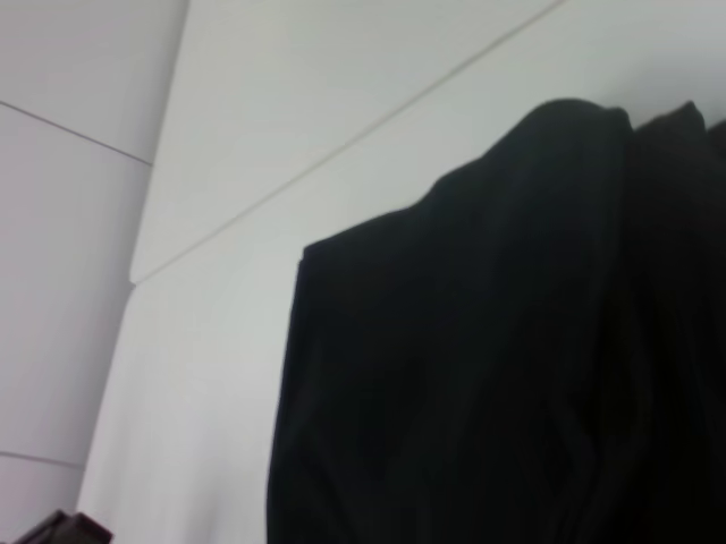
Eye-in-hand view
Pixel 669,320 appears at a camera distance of 24 centimeters.
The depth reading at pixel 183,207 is 76 centimeters.
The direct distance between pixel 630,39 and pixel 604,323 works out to 13 centimeters.
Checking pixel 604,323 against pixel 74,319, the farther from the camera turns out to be pixel 74,319.
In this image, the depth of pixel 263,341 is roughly 50 centimeters.
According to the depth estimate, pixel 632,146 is 28 centimeters from the camera.
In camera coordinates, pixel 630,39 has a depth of 31 centimeters.
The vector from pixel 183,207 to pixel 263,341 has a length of 31 centimeters.
